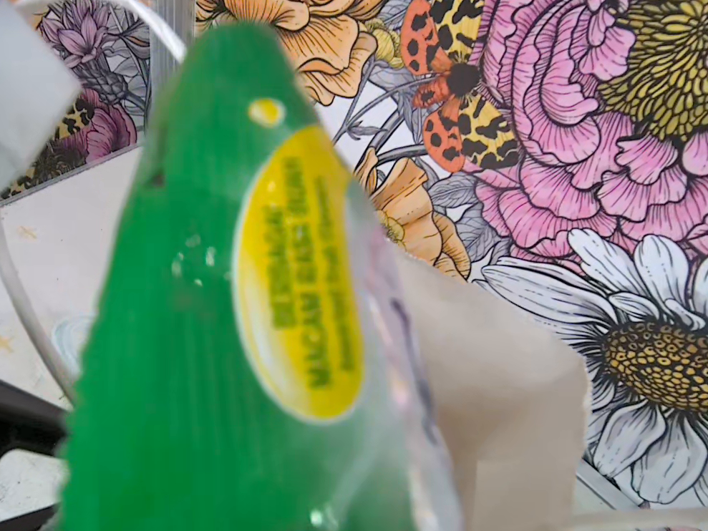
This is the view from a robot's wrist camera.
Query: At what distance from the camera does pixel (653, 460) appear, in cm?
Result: approx. 49.6 centimetres
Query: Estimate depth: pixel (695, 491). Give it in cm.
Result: approx. 48.3 centimetres
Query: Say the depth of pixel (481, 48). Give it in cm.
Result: approx. 44.9 centimetres
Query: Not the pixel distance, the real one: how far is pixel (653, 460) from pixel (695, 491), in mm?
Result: approx. 39 millimetres
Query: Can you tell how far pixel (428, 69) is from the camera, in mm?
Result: approx. 480 millimetres
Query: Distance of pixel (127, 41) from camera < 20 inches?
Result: no
